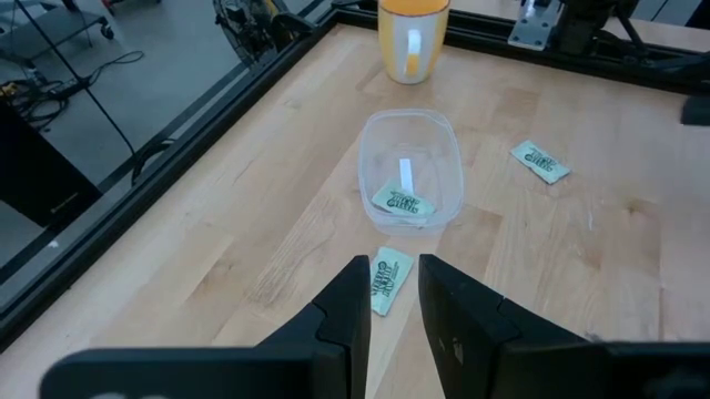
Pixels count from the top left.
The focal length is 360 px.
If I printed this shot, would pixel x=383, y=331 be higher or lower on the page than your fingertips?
lower
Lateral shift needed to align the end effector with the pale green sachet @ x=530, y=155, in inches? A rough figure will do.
7 in right
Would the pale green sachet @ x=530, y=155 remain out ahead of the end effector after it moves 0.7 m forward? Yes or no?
no
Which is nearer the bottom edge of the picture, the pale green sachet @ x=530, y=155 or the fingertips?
the fingertips
